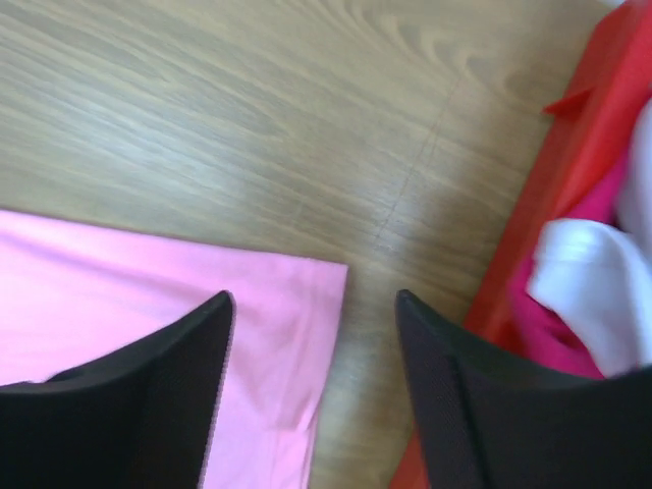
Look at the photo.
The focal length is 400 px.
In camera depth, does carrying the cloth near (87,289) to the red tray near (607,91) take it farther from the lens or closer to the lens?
Closer.
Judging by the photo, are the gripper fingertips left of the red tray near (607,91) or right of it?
Left.
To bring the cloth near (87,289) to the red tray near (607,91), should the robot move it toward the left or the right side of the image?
Right.
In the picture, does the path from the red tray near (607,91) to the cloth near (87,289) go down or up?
Down.
